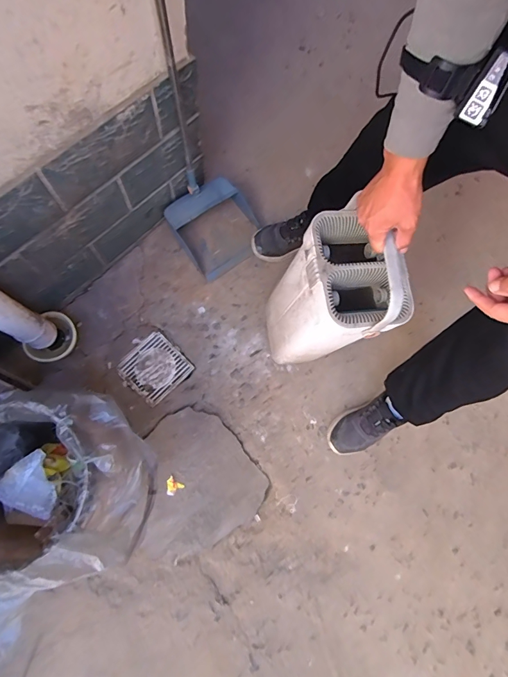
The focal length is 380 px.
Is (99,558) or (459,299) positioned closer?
(99,558)

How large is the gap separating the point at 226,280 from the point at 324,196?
1.238 feet

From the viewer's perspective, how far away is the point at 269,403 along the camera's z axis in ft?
3.60

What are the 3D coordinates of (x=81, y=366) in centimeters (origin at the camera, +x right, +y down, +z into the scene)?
(-50.2, 8.1, 109.7)

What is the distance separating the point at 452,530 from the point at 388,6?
183.0 centimetres

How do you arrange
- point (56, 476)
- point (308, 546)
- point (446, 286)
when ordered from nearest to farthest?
point (56, 476)
point (308, 546)
point (446, 286)

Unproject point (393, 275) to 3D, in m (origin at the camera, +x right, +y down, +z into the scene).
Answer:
(0.217, -0.097, 0.586)

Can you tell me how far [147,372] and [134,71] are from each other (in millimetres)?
749

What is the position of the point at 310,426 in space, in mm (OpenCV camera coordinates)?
(163, 253, 1079)

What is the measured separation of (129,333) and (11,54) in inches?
28.38

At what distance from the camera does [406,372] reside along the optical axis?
0.89 meters

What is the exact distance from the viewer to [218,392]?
3.677ft

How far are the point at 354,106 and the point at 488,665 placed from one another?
1.71 m

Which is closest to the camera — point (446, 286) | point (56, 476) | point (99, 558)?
point (99, 558)

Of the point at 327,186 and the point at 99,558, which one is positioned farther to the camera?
the point at 327,186

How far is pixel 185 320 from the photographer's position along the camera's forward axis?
115.7 cm

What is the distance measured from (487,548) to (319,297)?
0.90 meters

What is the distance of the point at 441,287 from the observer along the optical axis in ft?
3.83

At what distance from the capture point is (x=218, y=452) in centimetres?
107.7

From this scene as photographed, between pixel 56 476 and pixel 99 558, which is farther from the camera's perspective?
pixel 56 476

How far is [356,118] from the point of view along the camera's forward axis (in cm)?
128.5

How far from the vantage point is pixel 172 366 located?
1141 mm

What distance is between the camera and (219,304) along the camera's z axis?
114.7 centimetres
